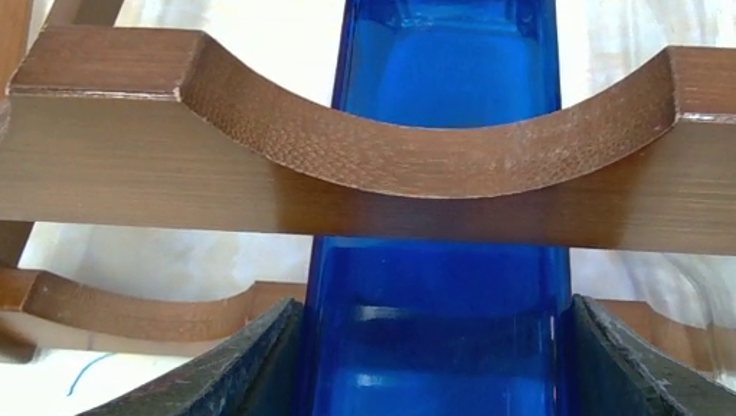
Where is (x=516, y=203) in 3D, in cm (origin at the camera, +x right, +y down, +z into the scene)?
(2.5, -0.1, 10.3)

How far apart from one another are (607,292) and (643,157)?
0.476ft

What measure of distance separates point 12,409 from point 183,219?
0.540 feet

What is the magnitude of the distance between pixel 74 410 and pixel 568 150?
211 millimetres

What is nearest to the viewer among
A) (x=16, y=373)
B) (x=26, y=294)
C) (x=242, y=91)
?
(x=242, y=91)

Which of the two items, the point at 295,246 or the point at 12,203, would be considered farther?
the point at 295,246

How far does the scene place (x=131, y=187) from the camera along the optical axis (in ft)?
0.385

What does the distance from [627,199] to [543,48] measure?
0.068 meters

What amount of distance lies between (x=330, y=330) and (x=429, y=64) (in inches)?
2.79

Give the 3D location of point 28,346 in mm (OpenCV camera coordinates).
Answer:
(-122, 50, 242)

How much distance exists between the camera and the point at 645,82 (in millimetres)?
90

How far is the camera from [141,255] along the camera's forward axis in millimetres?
261

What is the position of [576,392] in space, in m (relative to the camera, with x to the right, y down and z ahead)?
(0.030, 0.027, 0.086)

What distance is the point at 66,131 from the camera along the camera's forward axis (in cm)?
10.7

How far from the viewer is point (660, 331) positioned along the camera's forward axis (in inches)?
7.17

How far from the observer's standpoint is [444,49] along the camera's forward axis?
15.7 cm

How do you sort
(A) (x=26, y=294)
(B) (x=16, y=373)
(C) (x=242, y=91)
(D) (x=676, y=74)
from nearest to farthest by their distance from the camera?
1. (D) (x=676, y=74)
2. (C) (x=242, y=91)
3. (A) (x=26, y=294)
4. (B) (x=16, y=373)

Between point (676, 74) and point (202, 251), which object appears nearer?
point (676, 74)

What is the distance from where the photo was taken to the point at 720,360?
0.175 meters

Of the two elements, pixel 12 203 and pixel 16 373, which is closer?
pixel 12 203

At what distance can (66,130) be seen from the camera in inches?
4.19

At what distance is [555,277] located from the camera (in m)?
0.126

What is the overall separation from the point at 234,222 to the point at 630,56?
217 millimetres
